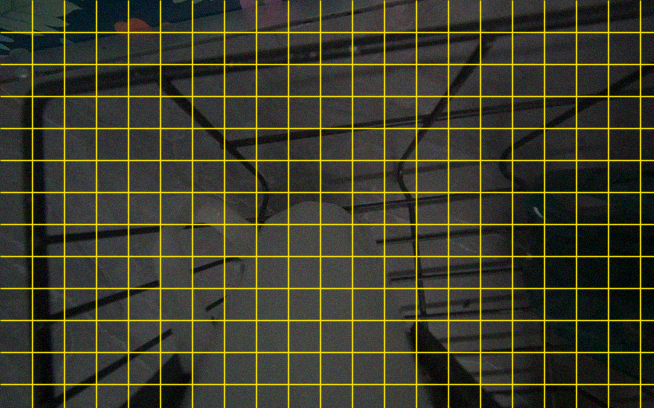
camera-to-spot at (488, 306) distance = 17.6 centimeters
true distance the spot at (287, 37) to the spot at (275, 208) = 13.9 centimeters
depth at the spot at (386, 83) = 18.7 centimeters
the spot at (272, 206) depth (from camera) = 18.9 centimeters
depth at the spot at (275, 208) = 18.9 centimeters
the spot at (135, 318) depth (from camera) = 19.4 centimeters
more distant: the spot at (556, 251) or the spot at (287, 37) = the spot at (287, 37)
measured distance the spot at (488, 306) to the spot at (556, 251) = 6.3 centimeters
